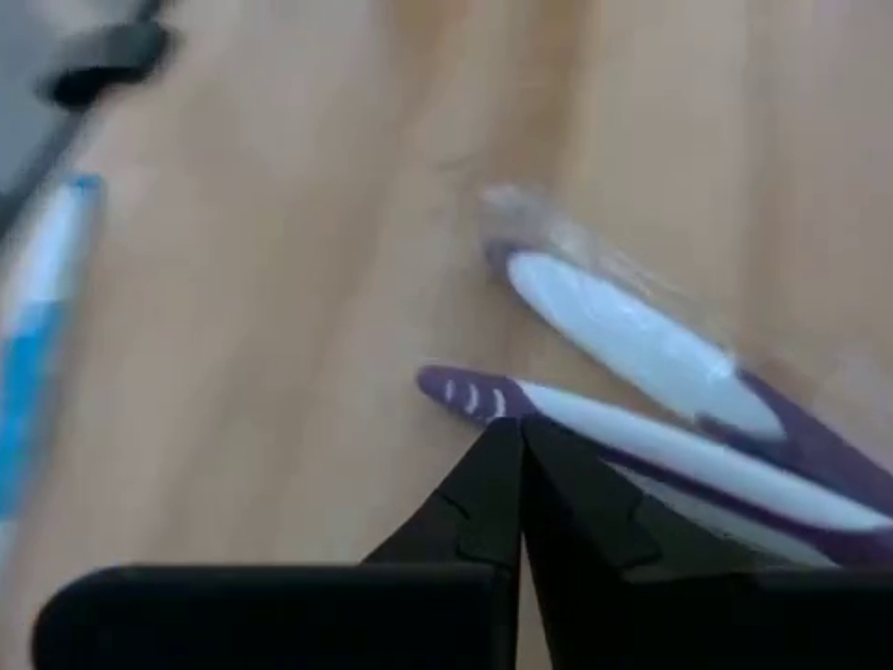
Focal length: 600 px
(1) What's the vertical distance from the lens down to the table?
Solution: 110 millimeters
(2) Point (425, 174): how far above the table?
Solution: 0 millimeters
